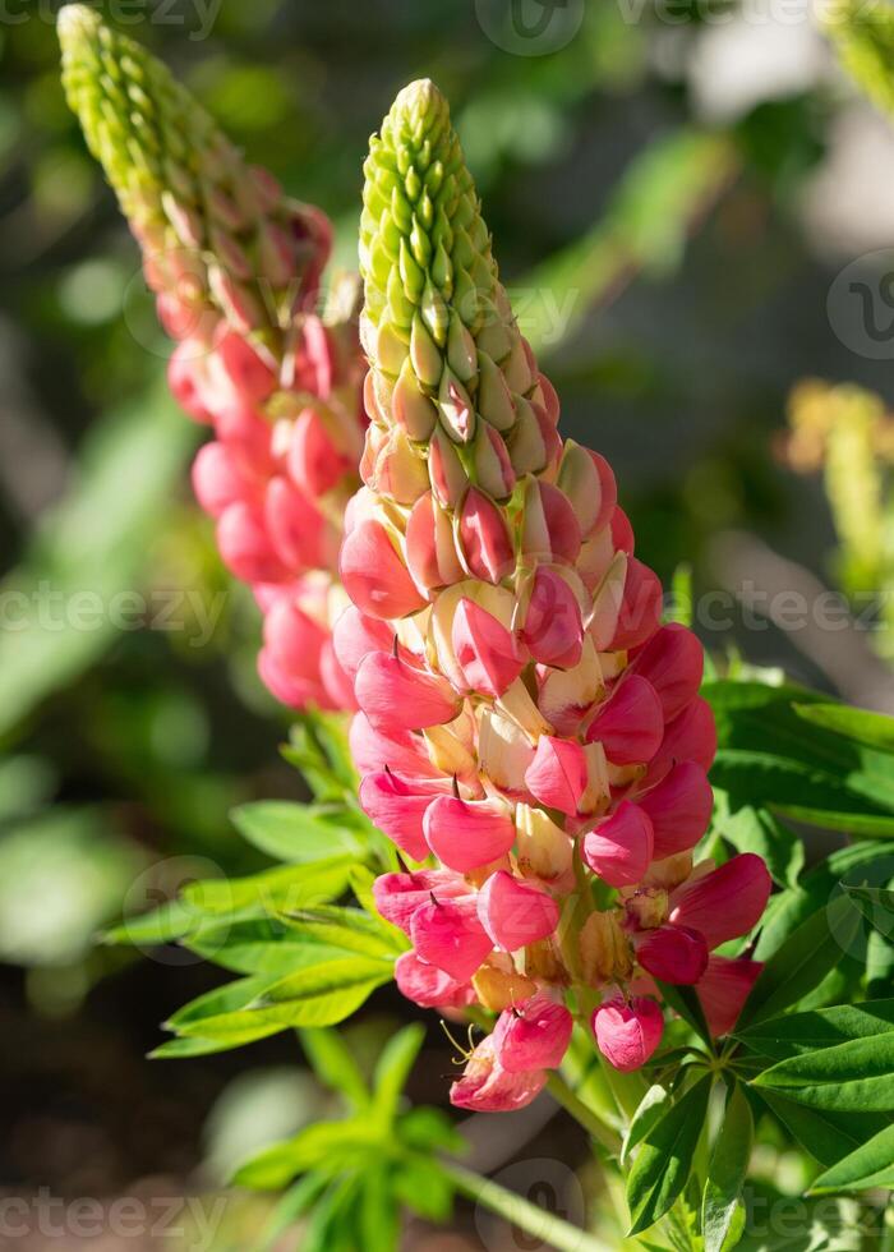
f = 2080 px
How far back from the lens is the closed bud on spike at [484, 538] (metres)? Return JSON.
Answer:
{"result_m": 0.317}
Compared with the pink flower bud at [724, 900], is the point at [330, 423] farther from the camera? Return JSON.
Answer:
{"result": true}
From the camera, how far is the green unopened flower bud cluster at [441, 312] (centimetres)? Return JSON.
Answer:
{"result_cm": 31.7}
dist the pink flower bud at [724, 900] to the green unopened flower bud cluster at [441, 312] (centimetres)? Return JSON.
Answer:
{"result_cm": 10.3}
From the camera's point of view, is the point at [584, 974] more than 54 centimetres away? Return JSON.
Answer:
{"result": false}
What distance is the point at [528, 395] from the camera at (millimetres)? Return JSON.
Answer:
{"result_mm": 328}
